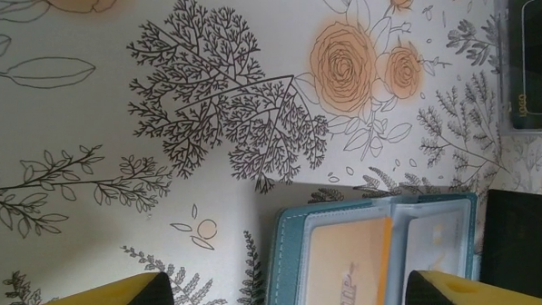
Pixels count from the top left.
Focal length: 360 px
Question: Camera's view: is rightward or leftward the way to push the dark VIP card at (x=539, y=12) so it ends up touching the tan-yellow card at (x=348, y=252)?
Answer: leftward

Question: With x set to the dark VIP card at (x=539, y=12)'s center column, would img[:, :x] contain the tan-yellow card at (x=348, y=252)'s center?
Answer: yes

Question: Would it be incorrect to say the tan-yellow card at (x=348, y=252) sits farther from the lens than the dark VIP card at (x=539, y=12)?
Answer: yes

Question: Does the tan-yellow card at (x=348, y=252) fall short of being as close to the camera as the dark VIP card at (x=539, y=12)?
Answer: no

